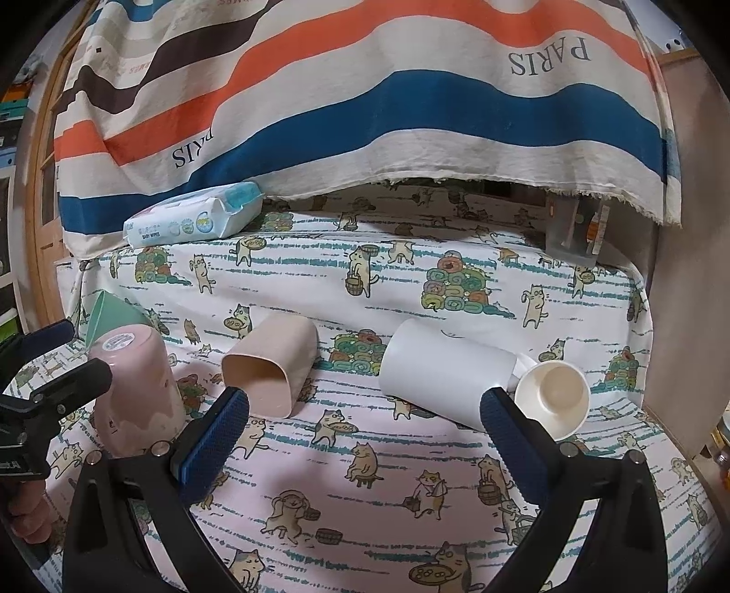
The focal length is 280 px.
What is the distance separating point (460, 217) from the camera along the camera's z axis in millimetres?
384

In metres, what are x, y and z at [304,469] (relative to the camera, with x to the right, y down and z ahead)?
(-0.047, 0.127, 0.190)

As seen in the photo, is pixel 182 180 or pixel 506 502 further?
pixel 182 180

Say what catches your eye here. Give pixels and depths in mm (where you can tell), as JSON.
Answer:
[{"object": "small cream cup", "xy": [552, 399], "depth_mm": 261}, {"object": "clear plastic container", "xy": [575, 227]}, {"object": "white cup", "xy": [437, 370], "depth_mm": 227}, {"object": "green cup", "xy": [114, 310]}, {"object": "beige square cup", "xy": [269, 370]}]

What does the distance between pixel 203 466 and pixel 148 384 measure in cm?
16.6

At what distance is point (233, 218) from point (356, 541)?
343 millimetres

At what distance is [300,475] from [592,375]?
0.382 metres

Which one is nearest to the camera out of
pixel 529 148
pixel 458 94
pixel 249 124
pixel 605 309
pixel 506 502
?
pixel 506 502

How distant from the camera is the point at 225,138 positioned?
1.028 ft

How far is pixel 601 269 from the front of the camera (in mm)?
256

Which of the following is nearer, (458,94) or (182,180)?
(458,94)

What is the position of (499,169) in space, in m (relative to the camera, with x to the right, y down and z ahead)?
(0.146, -0.149, 0.252)

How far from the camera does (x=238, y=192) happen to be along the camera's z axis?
0.319m

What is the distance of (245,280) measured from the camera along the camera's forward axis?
29.5cm

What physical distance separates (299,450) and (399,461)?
0.083m

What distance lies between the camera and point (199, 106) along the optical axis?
29.8 cm

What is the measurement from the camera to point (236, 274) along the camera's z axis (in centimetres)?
29.4

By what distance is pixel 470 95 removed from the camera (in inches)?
7.75
